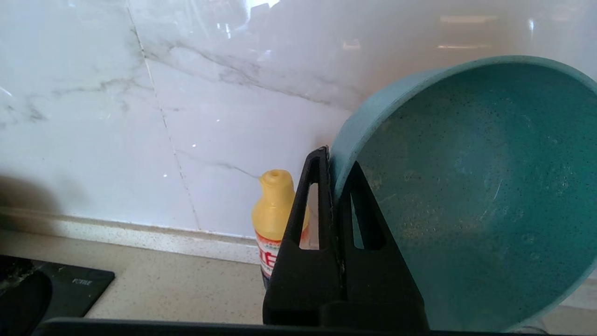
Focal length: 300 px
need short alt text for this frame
A black gripper at the rim of a teal bowl, in front of a marbled wall.
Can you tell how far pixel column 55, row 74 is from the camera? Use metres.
about 0.423 m
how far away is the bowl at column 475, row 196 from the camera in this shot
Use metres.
about 0.168 m
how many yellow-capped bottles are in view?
There is one yellow-capped bottle.
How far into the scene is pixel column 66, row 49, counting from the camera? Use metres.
about 0.405 m
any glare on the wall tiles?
Yes, some bright reflections near the top.
